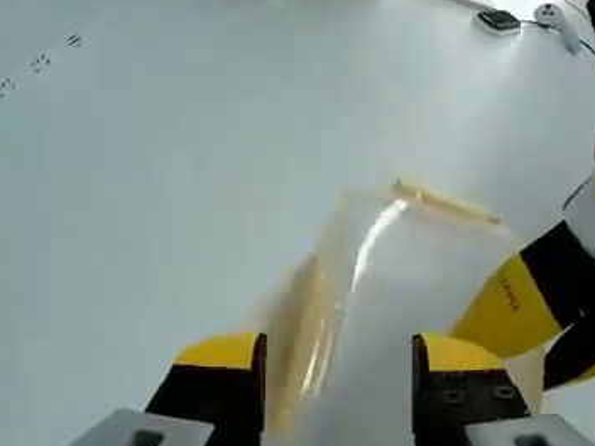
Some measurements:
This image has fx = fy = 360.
### Is the broad white table at pixel (146, 124) more than 30 centimetres from where the picture was taken?
A: No
B: Yes
A

### Is point (575, 122) more than 80 centimetres from where the picture was taken?
A: No
B: Yes
A

### Is point (328, 63) more than 60 centimetres from where the picture was taken?
A: Yes
B: No
B

### Is point (251, 259) more than 50 centimetres from where the picture was taken?
A: Yes
B: No
B

### Is point (558, 107) more than 26 centimetres from where the picture was taken?
A: No
B: Yes
B

### Is point (191, 203) more than 50 centimetres from where the picture was taken?
A: Yes
B: No
B

### What distance is point (430, 49) from the camera at?
A: 73 centimetres
B: 153 centimetres
C: 35 centimetres
C

### what is distance of point (541, 313) to the camera
A: 2 centimetres
B: 9 centimetres
C: 5 centimetres
B

